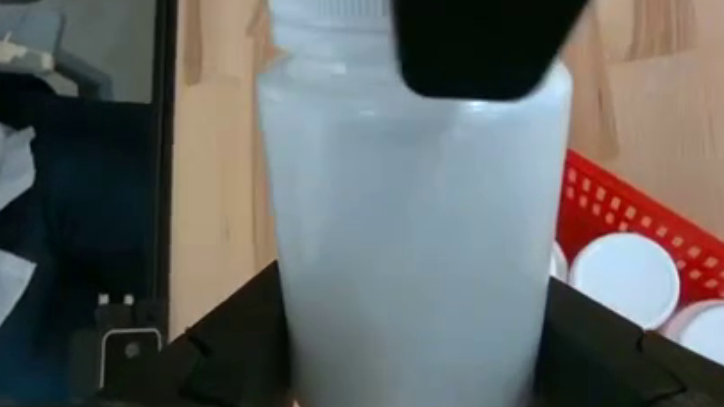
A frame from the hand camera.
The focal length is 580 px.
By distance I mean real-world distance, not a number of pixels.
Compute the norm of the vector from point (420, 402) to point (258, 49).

about 34.3 centimeters

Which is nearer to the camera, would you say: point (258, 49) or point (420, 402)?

point (420, 402)

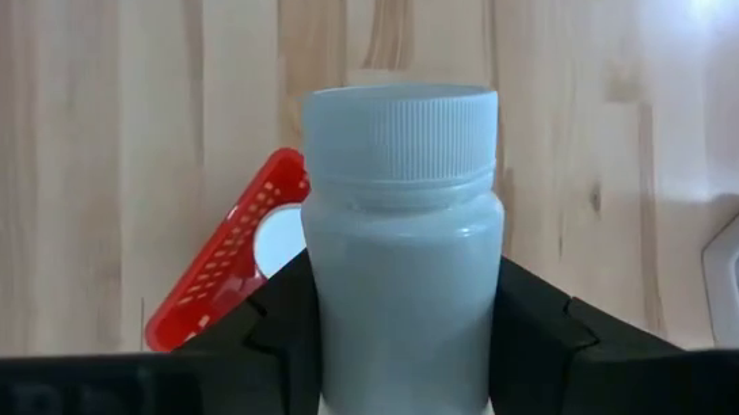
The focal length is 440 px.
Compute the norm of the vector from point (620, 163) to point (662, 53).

about 8.8 centimeters

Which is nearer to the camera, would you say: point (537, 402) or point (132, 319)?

point (537, 402)

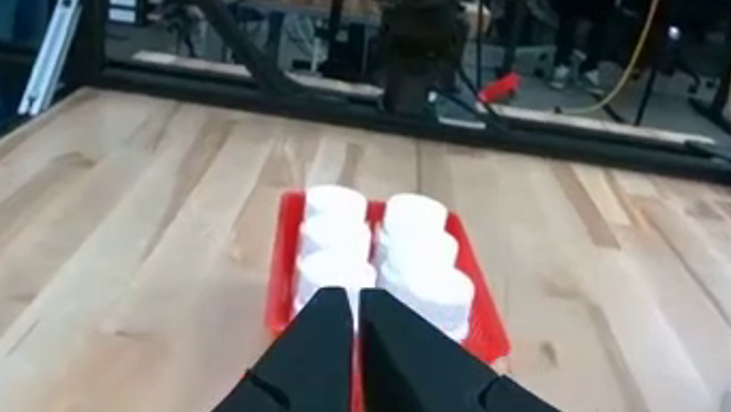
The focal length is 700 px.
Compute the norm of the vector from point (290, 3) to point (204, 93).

about 99.6 centimeters

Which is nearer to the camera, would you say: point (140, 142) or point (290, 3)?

point (140, 142)

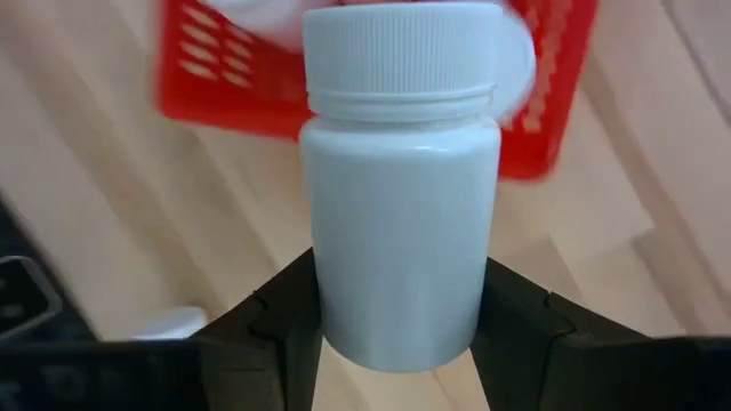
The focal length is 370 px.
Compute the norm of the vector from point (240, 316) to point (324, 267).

about 1.9 centimeters

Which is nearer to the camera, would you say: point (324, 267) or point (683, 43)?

point (324, 267)

